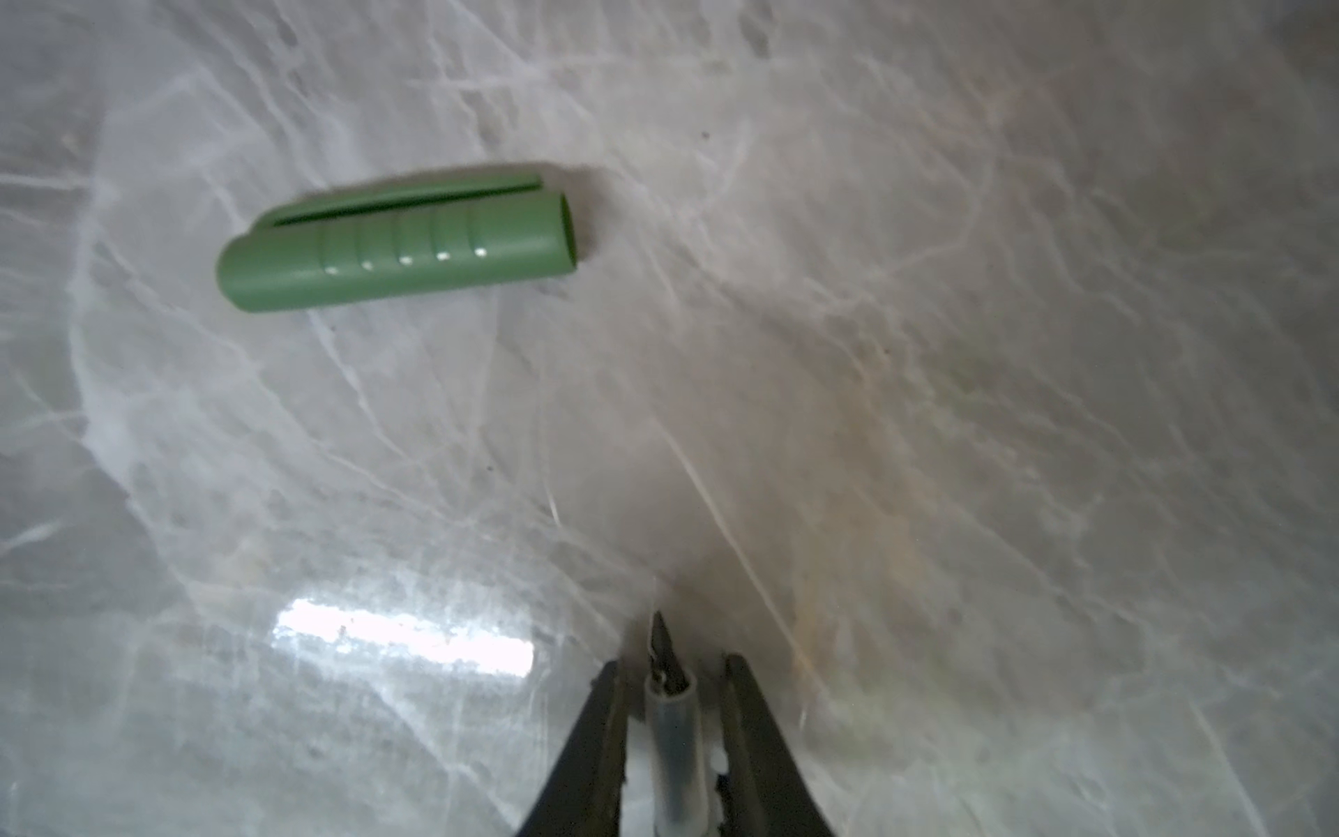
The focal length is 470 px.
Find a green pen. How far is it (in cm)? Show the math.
Position in the image: (405, 254)
Edge pixels: (217, 264), (570, 217)
Size in pixels = √((570 - 217)² + (264 - 217)²) = 356 px
Physical size ≈ 5.8 cm
Depth = focal length × physical size / size in pixels = 470 × 5.8 / 356 = 7.7 cm
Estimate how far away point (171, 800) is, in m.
0.099
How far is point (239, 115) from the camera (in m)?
0.084
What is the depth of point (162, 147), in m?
0.084
